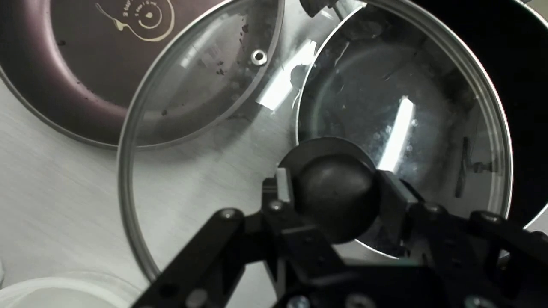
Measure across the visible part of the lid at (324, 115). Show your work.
True size: about 24.2 cm
Edge pixels: (119, 152), (492, 86)
Size in the image = sqrt((492 - 119)^2 + (152 - 86)^2) = 379 px
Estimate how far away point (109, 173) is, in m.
0.388
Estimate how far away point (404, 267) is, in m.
0.096
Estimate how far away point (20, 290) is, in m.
0.368
